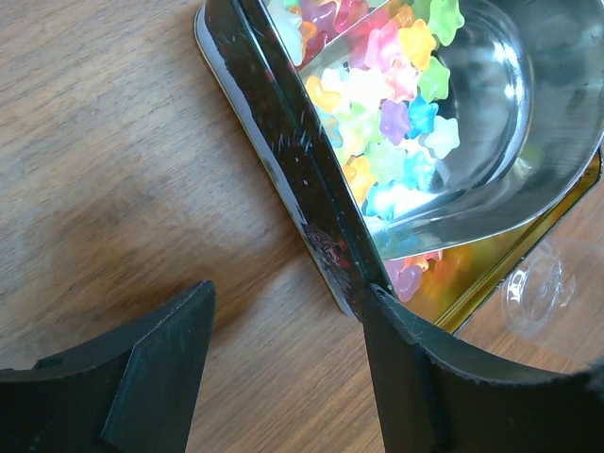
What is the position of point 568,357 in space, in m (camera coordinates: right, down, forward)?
(0.247, 0.121, 0.345)

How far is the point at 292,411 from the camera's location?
194mm

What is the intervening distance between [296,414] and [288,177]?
0.425 feet

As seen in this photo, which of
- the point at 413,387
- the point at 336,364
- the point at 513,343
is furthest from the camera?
the point at 513,343

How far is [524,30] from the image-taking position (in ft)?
0.595

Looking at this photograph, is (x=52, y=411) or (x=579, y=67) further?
(x=579, y=67)

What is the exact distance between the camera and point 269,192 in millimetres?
171

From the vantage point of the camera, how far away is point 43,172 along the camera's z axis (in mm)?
128

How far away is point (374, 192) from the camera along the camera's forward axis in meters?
0.169

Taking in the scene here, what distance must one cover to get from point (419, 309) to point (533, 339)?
0.649ft

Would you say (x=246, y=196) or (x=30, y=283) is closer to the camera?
(x=30, y=283)

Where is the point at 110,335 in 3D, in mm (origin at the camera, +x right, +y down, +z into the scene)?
(-48, 26, 89)

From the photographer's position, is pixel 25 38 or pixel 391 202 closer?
pixel 25 38

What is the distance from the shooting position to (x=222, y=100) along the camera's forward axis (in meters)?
0.154

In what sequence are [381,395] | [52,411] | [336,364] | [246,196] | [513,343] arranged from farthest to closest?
[513,343] → [336,364] → [246,196] → [381,395] → [52,411]

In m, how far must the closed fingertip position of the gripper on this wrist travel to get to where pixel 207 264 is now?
0.039

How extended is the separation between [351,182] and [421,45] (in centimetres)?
7.1

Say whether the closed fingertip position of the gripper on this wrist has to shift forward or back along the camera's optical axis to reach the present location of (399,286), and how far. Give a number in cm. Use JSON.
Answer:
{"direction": "forward", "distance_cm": 3.0}

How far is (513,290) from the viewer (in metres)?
0.281

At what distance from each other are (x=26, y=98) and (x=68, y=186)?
31mm

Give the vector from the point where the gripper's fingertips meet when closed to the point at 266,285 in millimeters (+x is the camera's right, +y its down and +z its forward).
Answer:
(-12, 2, 28)

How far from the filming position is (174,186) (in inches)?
5.89

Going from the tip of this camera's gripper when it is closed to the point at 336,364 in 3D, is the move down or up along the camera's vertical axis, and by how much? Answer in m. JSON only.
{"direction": "down", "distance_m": 0.051}

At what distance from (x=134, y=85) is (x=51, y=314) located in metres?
0.091

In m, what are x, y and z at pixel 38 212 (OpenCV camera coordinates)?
(-0.095, -0.006, 0.128)

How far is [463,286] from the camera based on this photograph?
178mm
